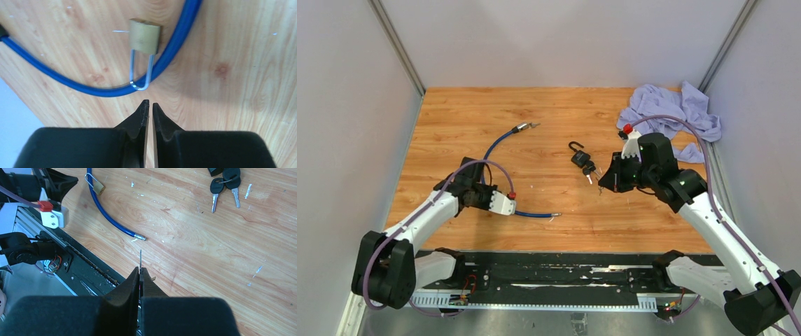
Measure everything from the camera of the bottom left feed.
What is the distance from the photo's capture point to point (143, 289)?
0.090 metres

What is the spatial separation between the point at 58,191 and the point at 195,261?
334 millimetres

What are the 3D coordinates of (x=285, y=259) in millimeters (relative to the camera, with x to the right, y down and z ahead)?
(233, 14, 251)

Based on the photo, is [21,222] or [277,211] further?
[21,222]

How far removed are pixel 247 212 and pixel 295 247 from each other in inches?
3.62

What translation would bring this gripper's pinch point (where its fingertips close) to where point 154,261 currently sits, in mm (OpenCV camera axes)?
(23, 6, 214)

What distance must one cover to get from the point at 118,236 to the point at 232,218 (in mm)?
270

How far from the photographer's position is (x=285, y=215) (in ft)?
0.816

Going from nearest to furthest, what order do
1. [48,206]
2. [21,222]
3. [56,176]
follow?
[48,206], [56,176], [21,222]

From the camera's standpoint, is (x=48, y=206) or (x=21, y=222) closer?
(x=48, y=206)

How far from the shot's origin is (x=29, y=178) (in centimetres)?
31.4

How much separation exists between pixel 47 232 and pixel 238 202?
0.610 m

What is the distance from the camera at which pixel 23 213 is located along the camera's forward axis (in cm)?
63.4

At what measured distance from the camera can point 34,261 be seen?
45.1 cm

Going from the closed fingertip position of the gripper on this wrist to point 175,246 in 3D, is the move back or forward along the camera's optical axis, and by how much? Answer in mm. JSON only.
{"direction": "forward", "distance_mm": 188}

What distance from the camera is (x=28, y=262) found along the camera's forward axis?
0.442 m

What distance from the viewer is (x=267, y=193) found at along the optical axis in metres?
0.258

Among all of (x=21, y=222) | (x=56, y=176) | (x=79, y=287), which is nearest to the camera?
(x=56, y=176)

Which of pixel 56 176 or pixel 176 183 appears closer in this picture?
pixel 176 183

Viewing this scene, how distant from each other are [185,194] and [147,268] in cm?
19.0

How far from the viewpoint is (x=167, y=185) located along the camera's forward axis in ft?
1.111

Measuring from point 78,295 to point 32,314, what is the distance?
512 mm

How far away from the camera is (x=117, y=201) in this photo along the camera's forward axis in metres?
0.404

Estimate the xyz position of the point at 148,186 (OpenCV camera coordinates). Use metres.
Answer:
(0.004, -0.155, 0.361)

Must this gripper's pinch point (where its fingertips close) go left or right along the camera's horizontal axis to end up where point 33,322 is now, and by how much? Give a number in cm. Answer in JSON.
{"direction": "left", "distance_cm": 1.7}

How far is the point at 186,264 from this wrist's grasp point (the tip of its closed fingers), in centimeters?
20.1

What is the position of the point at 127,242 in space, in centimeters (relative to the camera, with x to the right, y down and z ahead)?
(-5.1, -2.2, 39.5)
